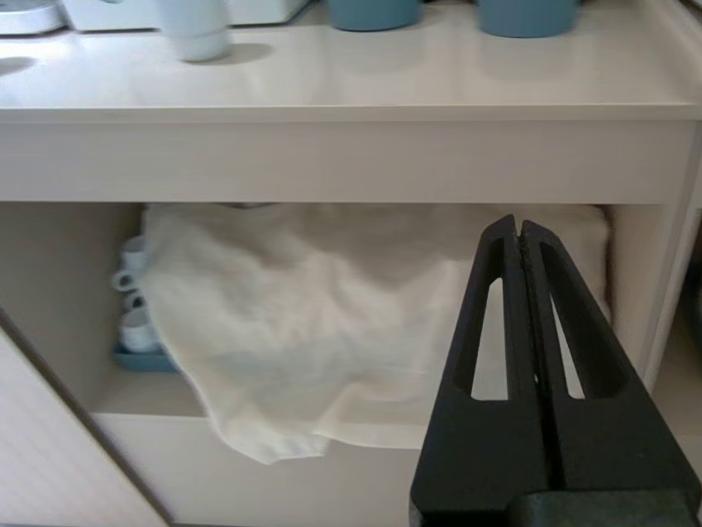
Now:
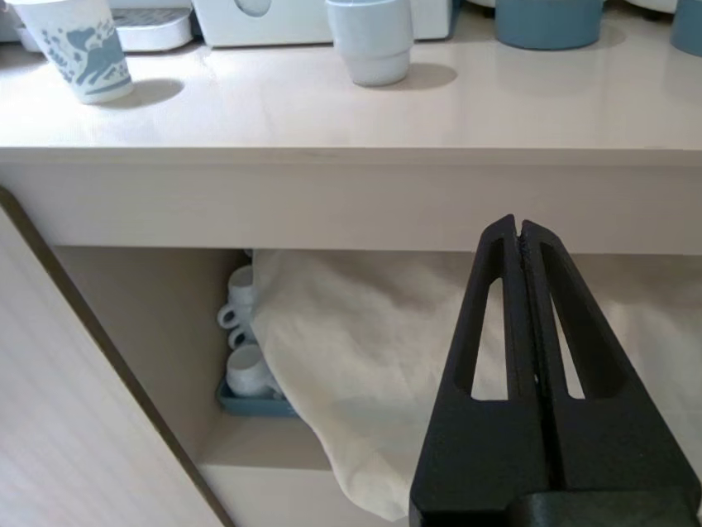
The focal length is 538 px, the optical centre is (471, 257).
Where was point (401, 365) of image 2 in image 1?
[268, 320]
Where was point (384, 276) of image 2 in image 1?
[257, 241]
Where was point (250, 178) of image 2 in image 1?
[68, 137]
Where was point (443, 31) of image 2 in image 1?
[278, 17]
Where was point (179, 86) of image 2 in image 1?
[30, 63]
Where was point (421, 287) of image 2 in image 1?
[285, 249]
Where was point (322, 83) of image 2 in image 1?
[154, 61]
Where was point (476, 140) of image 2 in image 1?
[249, 102]
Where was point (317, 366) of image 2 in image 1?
[194, 322]
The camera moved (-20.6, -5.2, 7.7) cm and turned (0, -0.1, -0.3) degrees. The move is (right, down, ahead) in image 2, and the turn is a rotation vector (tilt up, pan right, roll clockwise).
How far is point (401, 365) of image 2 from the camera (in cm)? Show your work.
In image 1: (268, 320)
Lens distortion: small
Without the rotation = (268, 320) rotated by (0, 0.1, 0.3) degrees = (269, 319)
Disparity in x = 269 - 401 = -132 px
Pixels from centre = 269 - 471 = -202 px
Depth = (focal length × move right - pixels from centre × move ahead) / disparity = (538 × (-20.6) - (-202) × 7.7) / (-132) = (-11082.8 - (-1555.4)) / (-132) = -9527.4 / (-132) = 72.2 cm
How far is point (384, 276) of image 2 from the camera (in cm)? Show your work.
In image 1: (257, 241)
Lens distortion: small
Without the rotation = (257, 241) rotated by (0, 0.1, 0.3) degrees = (258, 240)
Disparity in x = 258 - 384 = -126 px
Pixels from centre = 258 - 471 = -213 px
Depth = (focal length × move right - pixels from centre × move ahead) / disparity = (538 × (-20.6) - (-213) × 7.7) / (-126) = (-11082.8 - (-1640.1)) / (-126) = -9442.7 / (-126) = 74.9 cm
